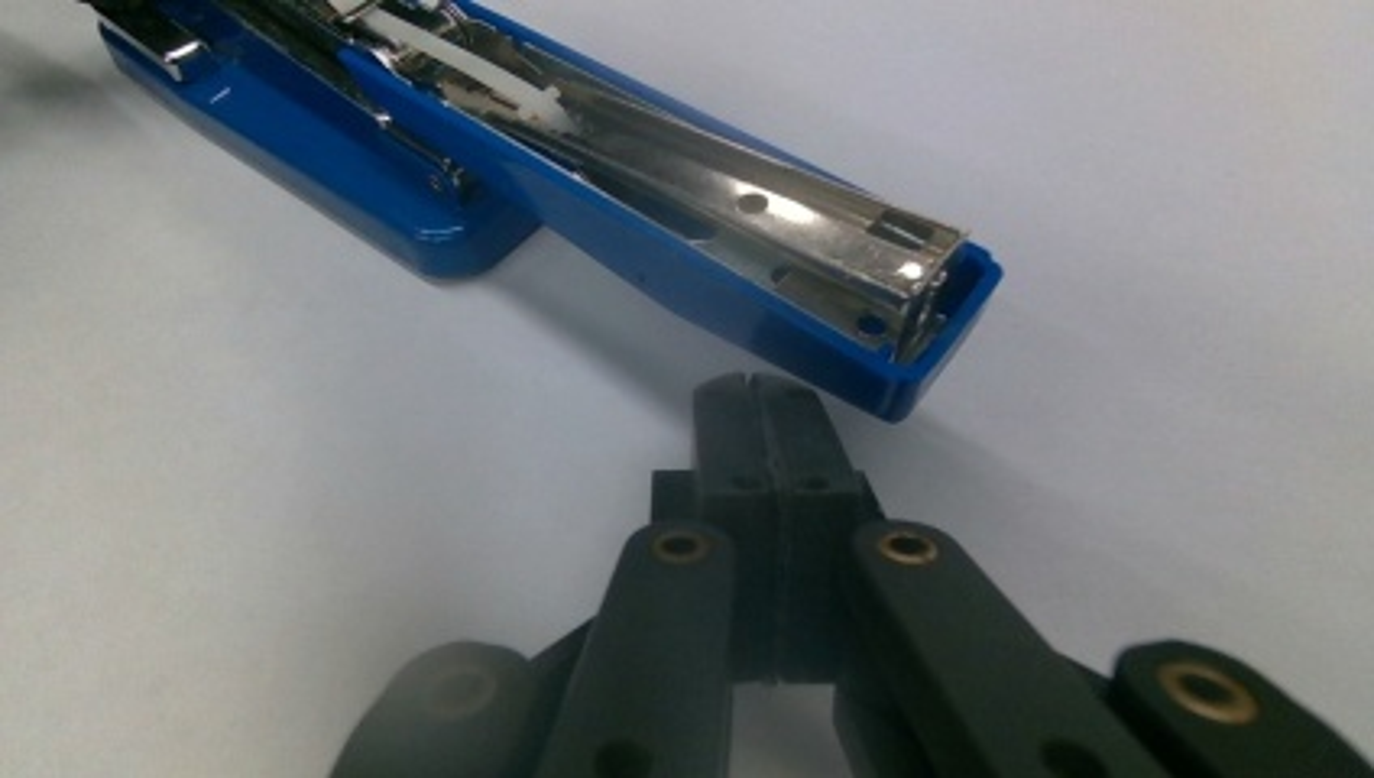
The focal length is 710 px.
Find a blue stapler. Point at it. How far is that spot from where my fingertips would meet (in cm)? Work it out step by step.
Where the fingertips would meet: pixel (741, 429), depth ≈ 11.2 cm
Blue stapler: pixel (445, 128), depth ≈ 11.7 cm
Forward = object depth - fingertip depth = 11.7 - 11.2 = 0.5 cm
Right of the fingertips ≈ -4.9 cm
Down from the fingertips ≈ -5.0 cm
Distance = sqrt(forward^2 + right^2 + down^2) = sqrt(0.5^2 + (-4.9)^2 + (-5.0)^2) = 7.0 cm
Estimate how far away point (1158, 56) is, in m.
0.16
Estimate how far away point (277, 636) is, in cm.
10.3
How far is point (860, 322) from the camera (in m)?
0.09
